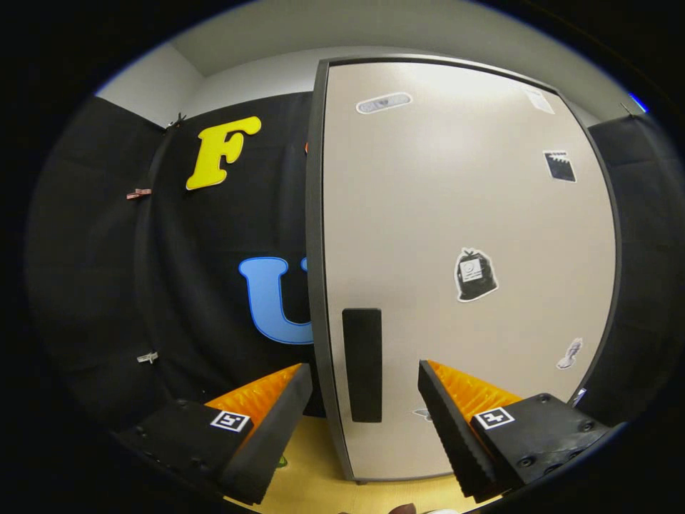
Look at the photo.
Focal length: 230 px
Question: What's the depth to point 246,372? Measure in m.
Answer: 0.632 meters.

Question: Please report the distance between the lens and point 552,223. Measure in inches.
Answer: 5.8 inches.

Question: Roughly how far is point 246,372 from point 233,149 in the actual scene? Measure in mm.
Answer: 831 millimeters.

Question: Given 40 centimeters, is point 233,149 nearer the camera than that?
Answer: No.

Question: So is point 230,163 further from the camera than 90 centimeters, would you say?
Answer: No.

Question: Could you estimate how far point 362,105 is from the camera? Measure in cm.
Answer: 18.3 centimeters.

